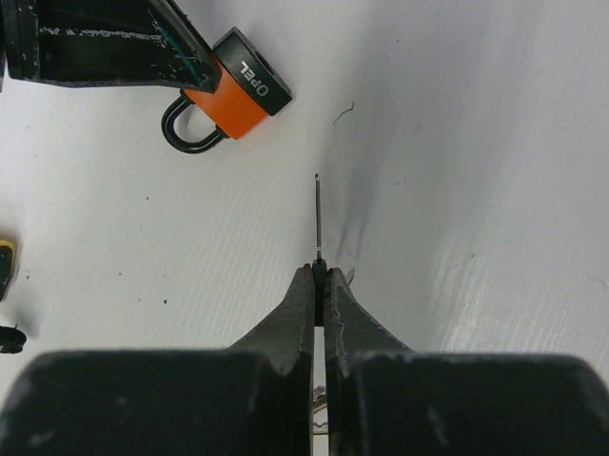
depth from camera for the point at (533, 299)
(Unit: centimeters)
20.8 cm
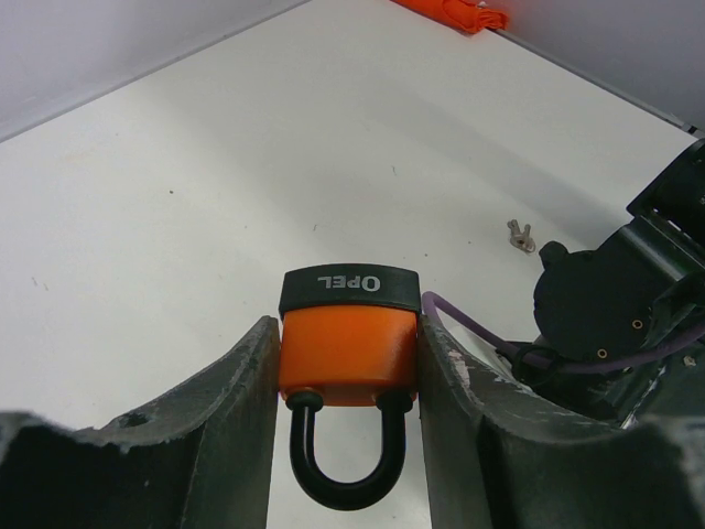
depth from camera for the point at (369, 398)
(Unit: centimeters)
13.9 cm
